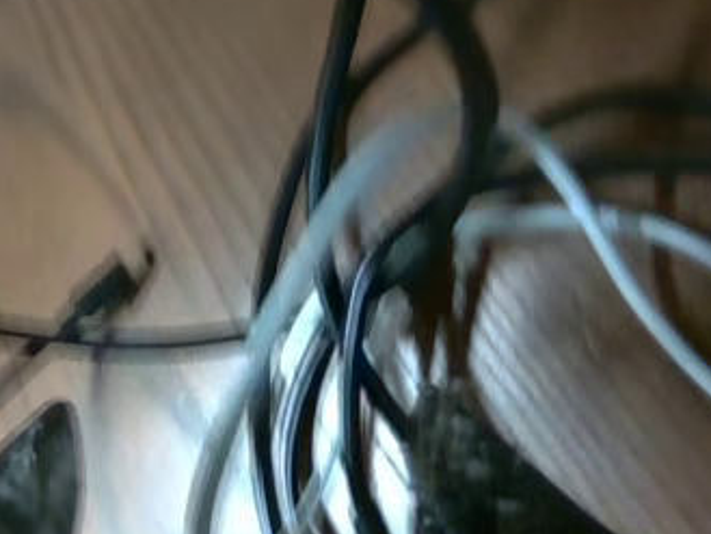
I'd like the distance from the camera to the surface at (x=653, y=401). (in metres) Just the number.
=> 0.138
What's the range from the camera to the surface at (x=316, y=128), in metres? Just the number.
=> 0.166
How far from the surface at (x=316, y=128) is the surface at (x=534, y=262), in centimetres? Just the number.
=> 5.8
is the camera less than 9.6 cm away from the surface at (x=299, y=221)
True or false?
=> False
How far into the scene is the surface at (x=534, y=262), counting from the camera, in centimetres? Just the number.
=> 14.6
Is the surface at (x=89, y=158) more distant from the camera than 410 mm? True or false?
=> False
